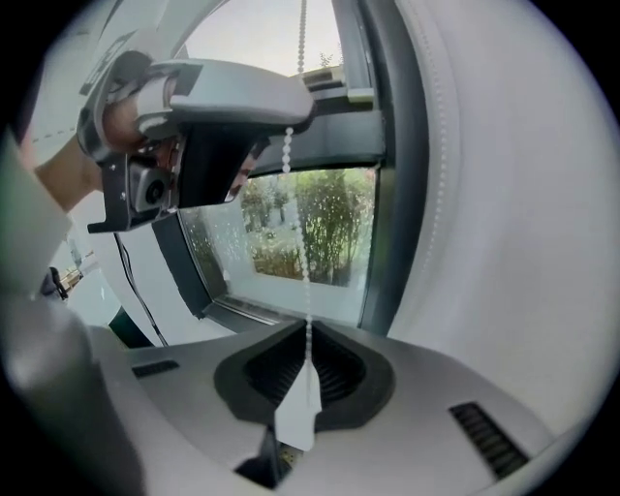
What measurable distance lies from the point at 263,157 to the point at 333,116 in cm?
12.4

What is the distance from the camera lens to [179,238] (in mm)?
530

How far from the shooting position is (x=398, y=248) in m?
0.152

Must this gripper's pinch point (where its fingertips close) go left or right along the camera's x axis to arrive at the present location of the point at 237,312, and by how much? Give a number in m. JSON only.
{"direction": "left", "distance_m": 0.341}

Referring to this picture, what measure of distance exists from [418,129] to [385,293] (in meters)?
0.193

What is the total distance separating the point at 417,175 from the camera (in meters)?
0.117

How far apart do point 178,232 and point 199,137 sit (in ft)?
2.278

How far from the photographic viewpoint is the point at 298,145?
0.617 ft

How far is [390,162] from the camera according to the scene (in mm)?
138

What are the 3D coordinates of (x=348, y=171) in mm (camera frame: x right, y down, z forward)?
(72, -152, 269)

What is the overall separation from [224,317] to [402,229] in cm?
77.3

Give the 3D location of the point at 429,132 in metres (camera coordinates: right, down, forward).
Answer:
(0.113, -0.111, 0.095)

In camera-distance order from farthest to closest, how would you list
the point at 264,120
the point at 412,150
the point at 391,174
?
the point at 391,174 → the point at 412,150 → the point at 264,120

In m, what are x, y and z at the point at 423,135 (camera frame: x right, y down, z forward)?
(0.107, -0.108, 0.098)

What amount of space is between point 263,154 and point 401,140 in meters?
0.199

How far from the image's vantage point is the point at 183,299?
21.65 inches

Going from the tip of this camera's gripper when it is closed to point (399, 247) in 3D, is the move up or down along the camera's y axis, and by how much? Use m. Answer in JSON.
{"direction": "up", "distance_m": 0.053}

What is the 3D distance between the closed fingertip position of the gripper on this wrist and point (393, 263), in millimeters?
123

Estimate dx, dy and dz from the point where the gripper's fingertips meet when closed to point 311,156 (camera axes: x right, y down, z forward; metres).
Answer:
(0.006, -0.184, 0.084)

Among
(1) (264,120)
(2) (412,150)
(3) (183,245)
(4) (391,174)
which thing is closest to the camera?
(1) (264,120)

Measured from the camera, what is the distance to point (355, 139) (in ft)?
0.540

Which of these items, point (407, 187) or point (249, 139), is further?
point (407, 187)

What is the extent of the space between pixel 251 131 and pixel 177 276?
769 millimetres

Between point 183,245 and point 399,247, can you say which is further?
point 183,245

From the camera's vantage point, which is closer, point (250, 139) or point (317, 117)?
point (250, 139)

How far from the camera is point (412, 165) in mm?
114

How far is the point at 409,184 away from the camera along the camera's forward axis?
12.3 centimetres
